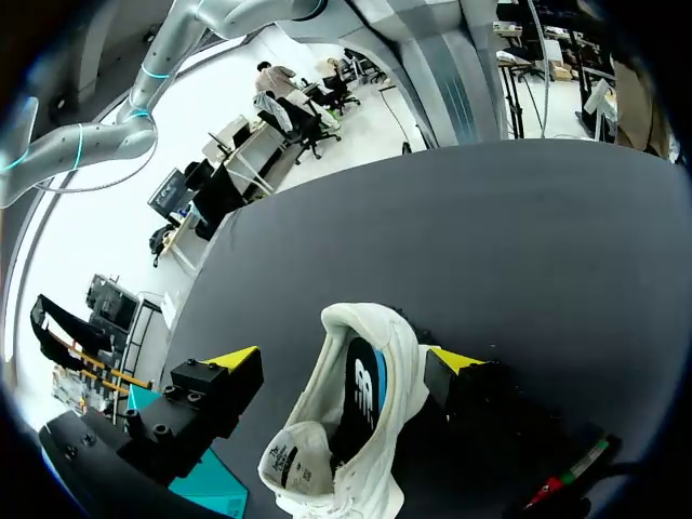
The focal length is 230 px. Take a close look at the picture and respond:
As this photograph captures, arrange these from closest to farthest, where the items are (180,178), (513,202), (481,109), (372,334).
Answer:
1. (372,334)
2. (513,202)
3. (481,109)
4. (180,178)

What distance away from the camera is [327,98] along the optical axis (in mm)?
3323

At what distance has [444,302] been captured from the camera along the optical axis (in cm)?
23.0

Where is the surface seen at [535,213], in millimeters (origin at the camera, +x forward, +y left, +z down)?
(209, -244, -66)

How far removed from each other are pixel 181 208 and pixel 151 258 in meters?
0.732

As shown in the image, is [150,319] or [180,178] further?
[180,178]

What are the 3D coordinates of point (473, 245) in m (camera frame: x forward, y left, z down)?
(0.244, -0.155, -0.023)

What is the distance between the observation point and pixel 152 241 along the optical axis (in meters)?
2.008

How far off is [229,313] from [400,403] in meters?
0.426

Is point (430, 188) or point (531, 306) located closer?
point (531, 306)

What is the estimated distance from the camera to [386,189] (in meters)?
0.382

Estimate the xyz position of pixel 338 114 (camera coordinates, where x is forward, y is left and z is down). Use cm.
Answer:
(340.9, 9.3, -267.1)

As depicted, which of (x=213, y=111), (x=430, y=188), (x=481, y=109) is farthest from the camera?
(x=213, y=111)

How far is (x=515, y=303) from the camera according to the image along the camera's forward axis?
0.184 meters

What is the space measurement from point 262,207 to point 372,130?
2.290m

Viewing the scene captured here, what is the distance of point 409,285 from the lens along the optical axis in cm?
26.5

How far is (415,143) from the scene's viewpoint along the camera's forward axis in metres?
1.741

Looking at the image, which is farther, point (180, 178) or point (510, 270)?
point (180, 178)

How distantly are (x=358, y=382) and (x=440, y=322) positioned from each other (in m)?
0.109

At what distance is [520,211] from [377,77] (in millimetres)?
5336

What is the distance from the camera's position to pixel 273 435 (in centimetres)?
24.1

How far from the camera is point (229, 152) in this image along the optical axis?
2602 mm

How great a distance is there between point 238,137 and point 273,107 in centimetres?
80.7
